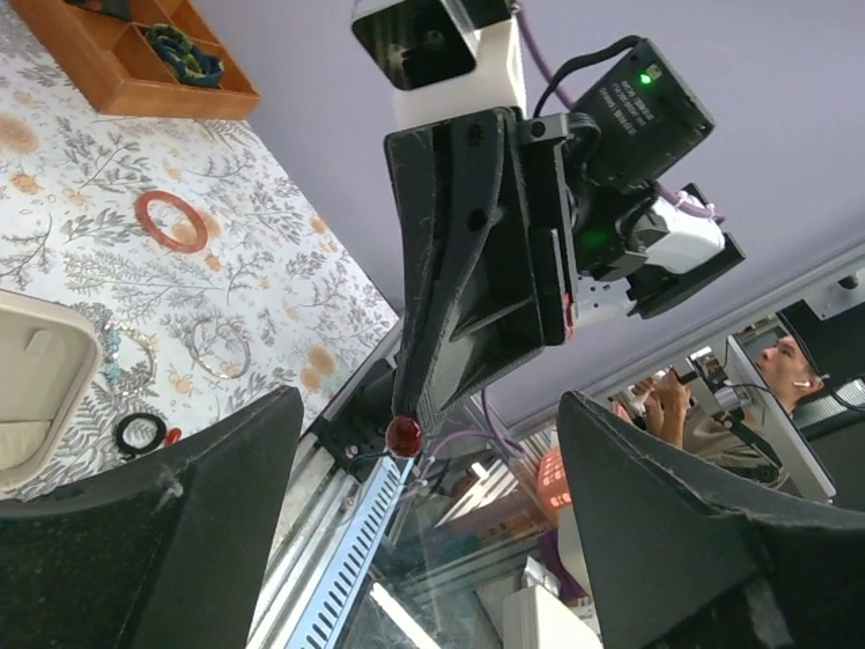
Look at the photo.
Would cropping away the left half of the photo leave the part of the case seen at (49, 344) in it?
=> No
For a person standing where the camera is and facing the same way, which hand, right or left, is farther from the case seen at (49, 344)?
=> Right
